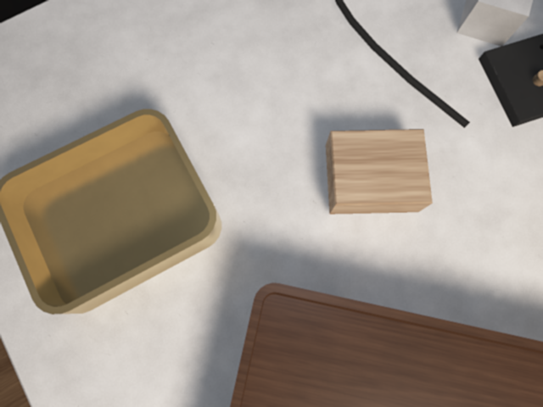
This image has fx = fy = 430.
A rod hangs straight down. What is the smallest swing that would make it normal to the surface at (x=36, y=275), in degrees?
90 deg.
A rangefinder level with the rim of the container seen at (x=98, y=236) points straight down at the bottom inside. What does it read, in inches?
1.2in.
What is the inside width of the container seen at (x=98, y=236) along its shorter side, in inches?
3.9in.
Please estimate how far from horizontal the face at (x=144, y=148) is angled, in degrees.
0 deg.
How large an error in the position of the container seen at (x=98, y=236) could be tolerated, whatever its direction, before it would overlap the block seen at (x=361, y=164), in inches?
3.3in.
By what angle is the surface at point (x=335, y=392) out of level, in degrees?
0 deg.
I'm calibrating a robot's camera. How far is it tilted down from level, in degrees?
76 deg.
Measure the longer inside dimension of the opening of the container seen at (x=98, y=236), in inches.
4.9in.
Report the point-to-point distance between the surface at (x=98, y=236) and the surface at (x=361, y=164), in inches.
8.0in.
